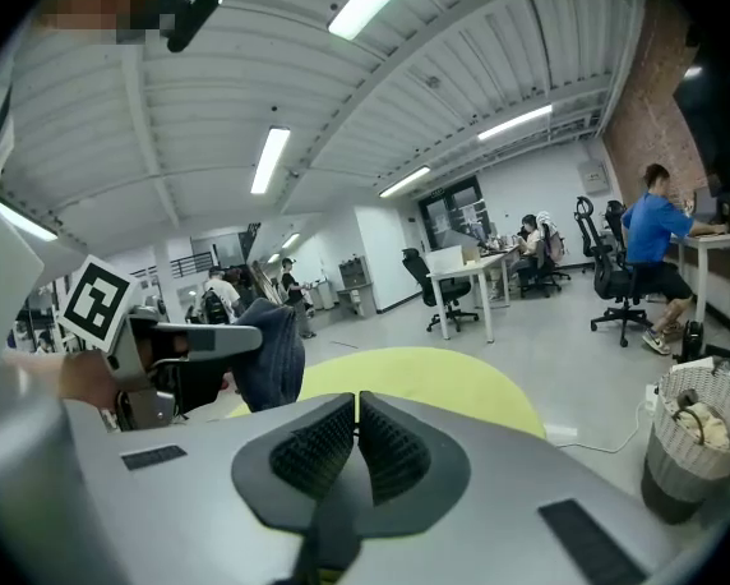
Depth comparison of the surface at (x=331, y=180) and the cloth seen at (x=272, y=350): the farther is the surface at (x=331, y=180).
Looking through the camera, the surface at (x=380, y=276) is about 429cm away.
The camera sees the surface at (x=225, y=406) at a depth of 173cm.
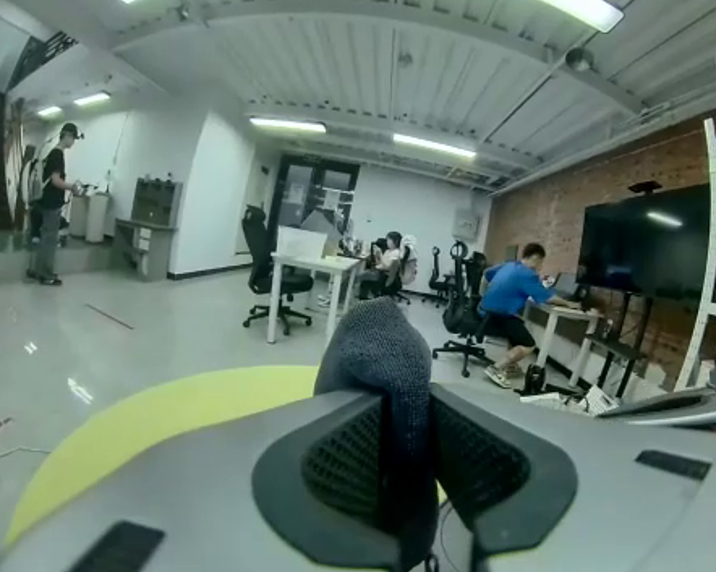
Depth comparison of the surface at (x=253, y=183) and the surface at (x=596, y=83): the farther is the surface at (x=253, y=183).
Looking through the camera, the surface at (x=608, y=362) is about 131cm away.
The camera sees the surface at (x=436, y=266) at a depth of 484cm.
